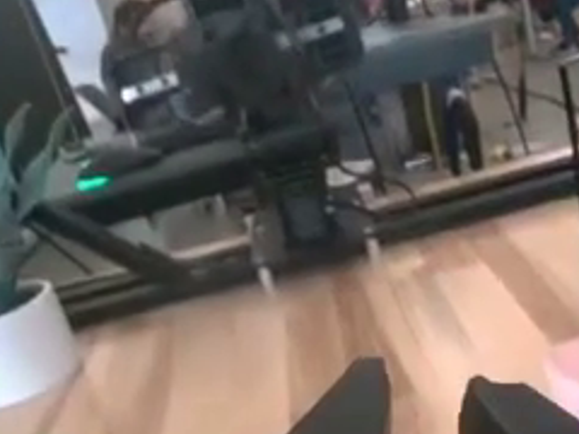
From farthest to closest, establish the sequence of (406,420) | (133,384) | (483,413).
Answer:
(133,384)
(406,420)
(483,413)

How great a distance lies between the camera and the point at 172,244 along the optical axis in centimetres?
102.4

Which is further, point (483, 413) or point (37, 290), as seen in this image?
point (37, 290)

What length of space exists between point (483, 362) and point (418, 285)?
0.163 metres

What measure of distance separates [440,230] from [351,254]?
0.306 feet

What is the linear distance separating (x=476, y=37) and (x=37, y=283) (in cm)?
78.0

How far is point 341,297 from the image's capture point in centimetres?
67.3

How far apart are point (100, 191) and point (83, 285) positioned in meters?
0.303

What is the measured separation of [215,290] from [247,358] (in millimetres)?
183

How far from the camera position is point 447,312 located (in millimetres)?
577

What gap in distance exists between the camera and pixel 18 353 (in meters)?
0.640

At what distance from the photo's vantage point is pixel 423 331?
56.2 centimetres

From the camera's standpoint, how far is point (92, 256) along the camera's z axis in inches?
31.88

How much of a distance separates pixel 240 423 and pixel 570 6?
17.510 feet

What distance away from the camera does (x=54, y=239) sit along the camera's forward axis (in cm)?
76.1

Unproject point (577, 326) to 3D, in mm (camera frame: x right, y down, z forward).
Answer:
(190, 72, 498)

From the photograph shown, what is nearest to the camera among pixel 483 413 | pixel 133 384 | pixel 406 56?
pixel 483 413

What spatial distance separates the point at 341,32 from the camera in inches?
21.99

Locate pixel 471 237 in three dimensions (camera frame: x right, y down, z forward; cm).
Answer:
(17.2, 2.0, 72.2)

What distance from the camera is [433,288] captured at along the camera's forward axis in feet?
2.075

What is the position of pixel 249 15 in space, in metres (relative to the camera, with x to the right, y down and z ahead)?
(-0.026, -0.140, 0.552)

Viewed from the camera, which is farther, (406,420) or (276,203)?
(276,203)

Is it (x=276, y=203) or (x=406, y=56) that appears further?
(x=406, y=56)
